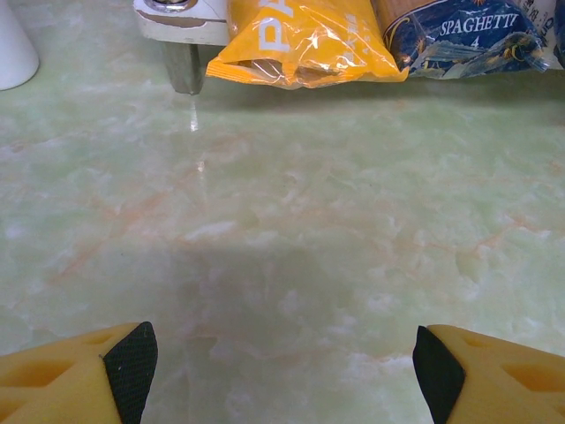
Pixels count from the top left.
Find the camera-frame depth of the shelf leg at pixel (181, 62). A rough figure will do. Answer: 23 centimetres
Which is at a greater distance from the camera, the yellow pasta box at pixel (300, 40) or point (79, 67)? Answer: point (79, 67)
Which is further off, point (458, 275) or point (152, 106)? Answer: point (152, 106)
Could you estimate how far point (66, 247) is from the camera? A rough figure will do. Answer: 19 centimetres
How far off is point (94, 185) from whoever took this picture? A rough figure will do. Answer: 21 centimetres
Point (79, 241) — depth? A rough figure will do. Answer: 19 centimetres
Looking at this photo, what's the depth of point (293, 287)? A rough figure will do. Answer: 19 centimetres
